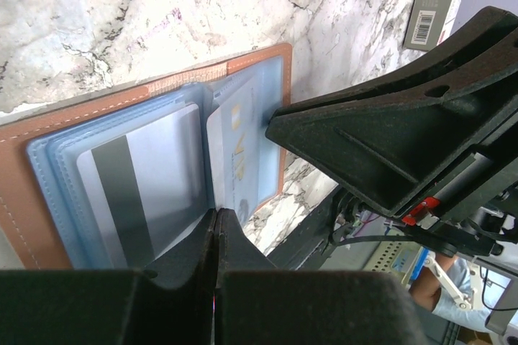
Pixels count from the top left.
> what is distance of the silver-grey credit card @ (163, 165) to the camera
Report lengths in cm. Answer in a sentence.
I'd say 12.6 cm.
> What lateral offset do the fingertips have to make up to be aligned with the silver-grey credit card @ (163, 165) (cm)? Tell me briefly.
2.1 cm left.
> How far do the arm's fingertips sit from the white barcoded box @ (434, 21) (cm)? Tell me briefly.
My estimate: 32.8 cm.
